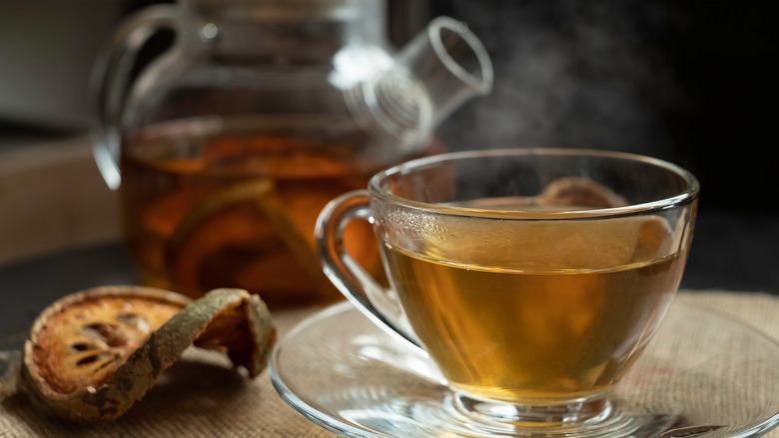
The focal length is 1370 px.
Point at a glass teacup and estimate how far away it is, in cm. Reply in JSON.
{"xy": [522, 272], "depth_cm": 37.7}
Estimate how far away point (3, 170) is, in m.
0.676
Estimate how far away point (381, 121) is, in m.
0.544
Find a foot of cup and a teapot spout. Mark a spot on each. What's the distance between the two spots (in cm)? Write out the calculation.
Foot of cup: pixel (533, 412), depth ≈ 39.3 cm
Teapot spout: pixel (422, 86), depth ≈ 54.1 cm
Difference across the image ≈ 11.1 cm
Depth difference = 54.1 - 39.3 = 14.8 cm
Total distance = sqrt(difference across the image^2 + depth difference^2) = sqrt(11.1^2 + 14.8^2) = 18.5 cm
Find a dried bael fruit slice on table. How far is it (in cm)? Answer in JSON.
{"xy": [134, 344], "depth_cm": 43.2}
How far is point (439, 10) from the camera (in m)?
0.827
